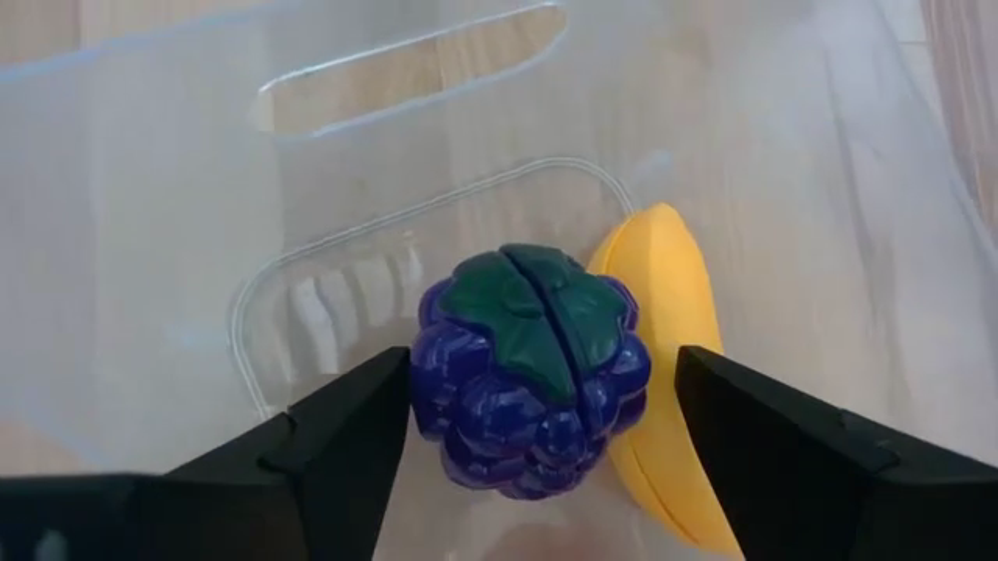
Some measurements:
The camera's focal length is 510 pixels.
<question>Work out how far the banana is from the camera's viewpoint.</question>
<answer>120 millimeters</answer>
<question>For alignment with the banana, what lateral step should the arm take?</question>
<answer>right by 25 millimeters</answer>
